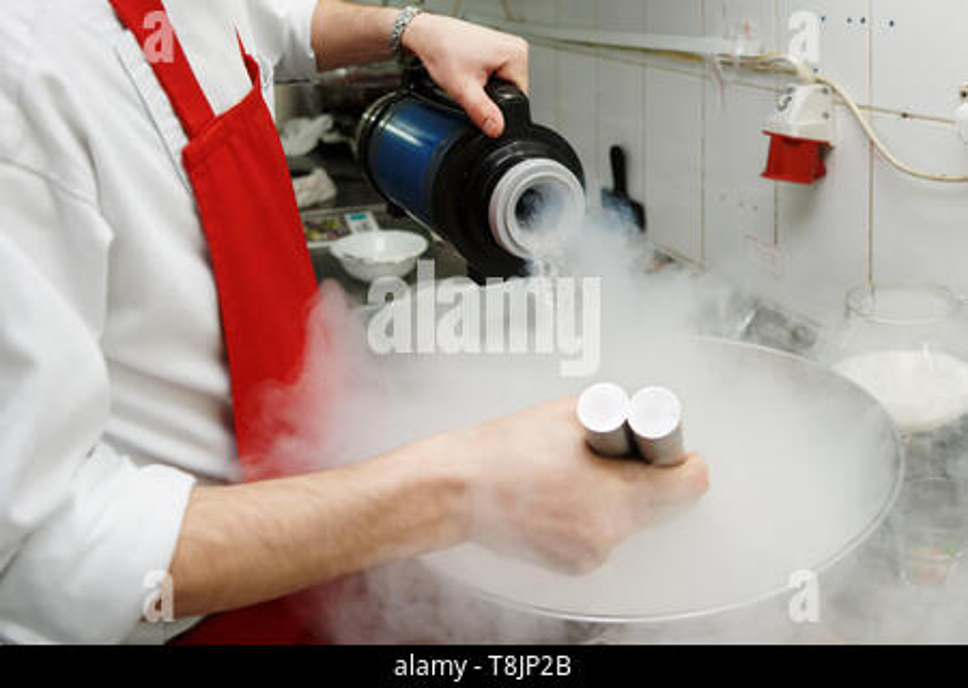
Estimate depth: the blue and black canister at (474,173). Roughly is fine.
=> 1.15 m
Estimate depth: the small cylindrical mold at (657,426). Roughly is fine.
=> 0.93 m
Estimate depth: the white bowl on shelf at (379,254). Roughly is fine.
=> 2.04 m
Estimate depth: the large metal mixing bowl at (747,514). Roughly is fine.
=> 1.12 m
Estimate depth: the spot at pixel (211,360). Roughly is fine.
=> 1.03 m
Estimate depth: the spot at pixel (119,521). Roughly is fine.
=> 0.91 m
